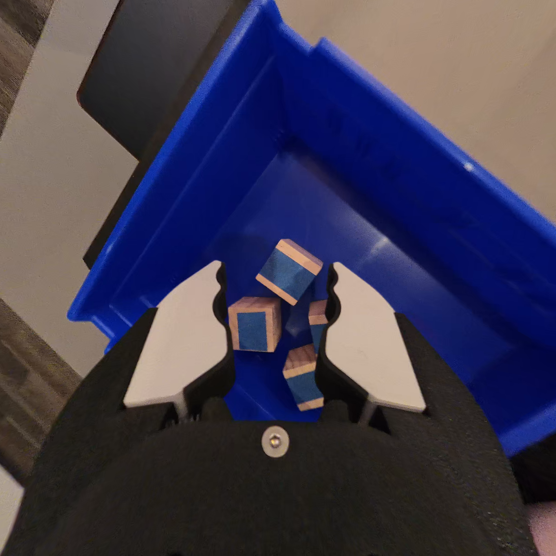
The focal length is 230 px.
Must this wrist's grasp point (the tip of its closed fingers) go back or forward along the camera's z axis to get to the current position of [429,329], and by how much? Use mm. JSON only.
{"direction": "forward", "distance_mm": 60}

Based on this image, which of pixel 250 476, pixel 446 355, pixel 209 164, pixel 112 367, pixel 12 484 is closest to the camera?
pixel 250 476

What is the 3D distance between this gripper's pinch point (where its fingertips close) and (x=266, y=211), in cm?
9.1

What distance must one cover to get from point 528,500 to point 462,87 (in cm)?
34.0

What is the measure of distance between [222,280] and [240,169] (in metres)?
0.106

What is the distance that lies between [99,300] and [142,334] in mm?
116

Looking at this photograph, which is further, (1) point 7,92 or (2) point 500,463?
(1) point 7,92

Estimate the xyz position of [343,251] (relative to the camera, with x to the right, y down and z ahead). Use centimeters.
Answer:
(5.8, -2.4, 20.9)

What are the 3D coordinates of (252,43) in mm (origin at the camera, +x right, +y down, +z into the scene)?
(-12, -113, 112)

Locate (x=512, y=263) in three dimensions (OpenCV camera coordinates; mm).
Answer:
(128, -8, 127)

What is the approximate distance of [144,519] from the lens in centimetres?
3.9

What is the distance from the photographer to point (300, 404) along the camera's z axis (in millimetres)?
199

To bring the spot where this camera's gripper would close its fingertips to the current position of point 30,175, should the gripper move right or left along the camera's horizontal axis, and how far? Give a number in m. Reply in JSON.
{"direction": "left", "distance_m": 0.283}

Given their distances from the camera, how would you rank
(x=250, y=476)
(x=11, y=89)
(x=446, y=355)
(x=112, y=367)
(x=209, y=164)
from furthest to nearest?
(x=11, y=89) > (x=446, y=355) > (x=209, y=164) > (x=112, y=367) > (x=250, y=476)

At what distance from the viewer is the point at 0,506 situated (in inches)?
57.58

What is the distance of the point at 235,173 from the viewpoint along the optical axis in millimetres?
181

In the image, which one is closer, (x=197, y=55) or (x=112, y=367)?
(x=112, y=367)

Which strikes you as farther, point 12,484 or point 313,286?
point 12,484

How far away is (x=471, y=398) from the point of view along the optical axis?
6.3cm

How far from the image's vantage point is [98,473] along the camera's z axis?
0.047 meters

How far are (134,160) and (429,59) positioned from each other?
271 mm

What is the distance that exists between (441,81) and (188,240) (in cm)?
23.3

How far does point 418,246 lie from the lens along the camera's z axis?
19.6 centimetres

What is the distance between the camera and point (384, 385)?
0.214 ft

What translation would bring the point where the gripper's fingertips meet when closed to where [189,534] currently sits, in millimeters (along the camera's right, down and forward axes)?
(-13, 50, -106)

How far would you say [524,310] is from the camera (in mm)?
159

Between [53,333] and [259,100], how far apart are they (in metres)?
0.368
